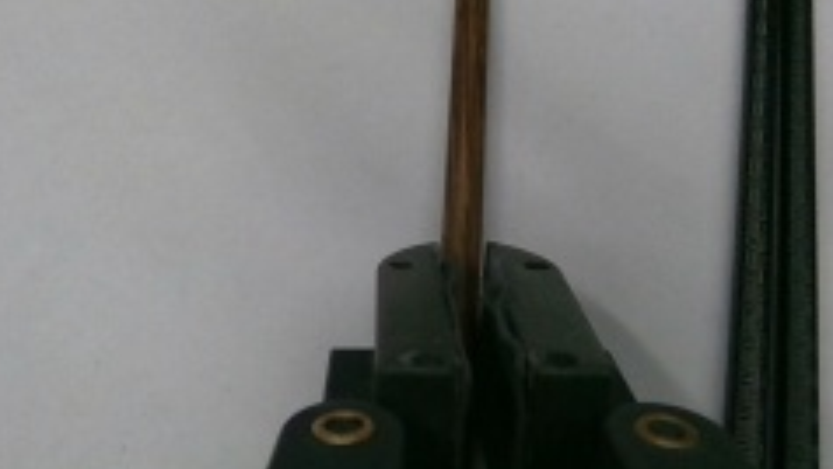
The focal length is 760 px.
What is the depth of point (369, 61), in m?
0.13
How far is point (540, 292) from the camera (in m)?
0.08
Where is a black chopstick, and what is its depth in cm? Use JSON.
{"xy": [778, 145], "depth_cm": 11.6}
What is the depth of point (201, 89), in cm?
12.8
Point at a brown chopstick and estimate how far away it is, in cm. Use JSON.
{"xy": [467, 75], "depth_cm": 12.5}
